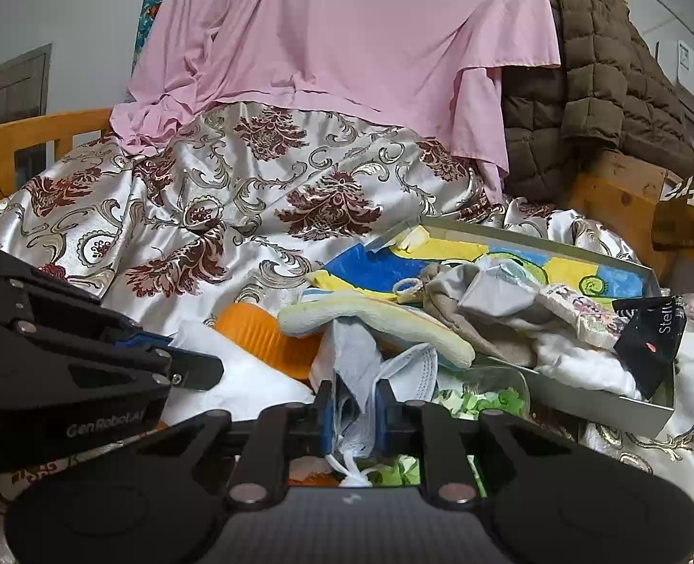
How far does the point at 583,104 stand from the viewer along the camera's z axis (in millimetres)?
543

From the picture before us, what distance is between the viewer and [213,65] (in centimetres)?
88.0

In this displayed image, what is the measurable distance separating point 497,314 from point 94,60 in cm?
157.8

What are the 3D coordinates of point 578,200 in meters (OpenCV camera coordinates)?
(0.503, -0.187, 0.645)

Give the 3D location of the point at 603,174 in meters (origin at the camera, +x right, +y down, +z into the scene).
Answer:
(0.538, -0.238, 0.586)

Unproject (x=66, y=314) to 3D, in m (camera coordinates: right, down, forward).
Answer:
(-0.127, 0.012, 0.124)

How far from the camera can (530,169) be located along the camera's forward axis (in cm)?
70.6

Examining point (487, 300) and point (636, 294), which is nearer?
point (487, 300)

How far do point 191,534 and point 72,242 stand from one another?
1.315ft

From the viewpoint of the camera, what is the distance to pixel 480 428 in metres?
0.082

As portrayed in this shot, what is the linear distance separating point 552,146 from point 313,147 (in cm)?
52.3

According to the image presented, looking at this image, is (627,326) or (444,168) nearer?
(627,326)

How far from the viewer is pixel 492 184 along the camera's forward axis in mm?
723

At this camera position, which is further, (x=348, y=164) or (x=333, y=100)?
(x=333, y=100)

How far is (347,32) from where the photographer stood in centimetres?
88.3

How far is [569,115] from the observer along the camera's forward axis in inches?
22.80

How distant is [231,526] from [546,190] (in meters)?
0.845

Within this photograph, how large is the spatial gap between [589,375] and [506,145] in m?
0.686

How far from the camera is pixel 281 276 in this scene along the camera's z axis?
41.5 centimetres

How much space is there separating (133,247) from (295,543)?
452 millimetres

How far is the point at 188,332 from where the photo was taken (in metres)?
0.175

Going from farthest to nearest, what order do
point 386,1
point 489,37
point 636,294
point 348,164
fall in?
point 386,1 → point 489,37 → point 348,164 → point 636,294

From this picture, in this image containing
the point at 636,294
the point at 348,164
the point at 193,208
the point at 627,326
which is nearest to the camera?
the point at 627,326
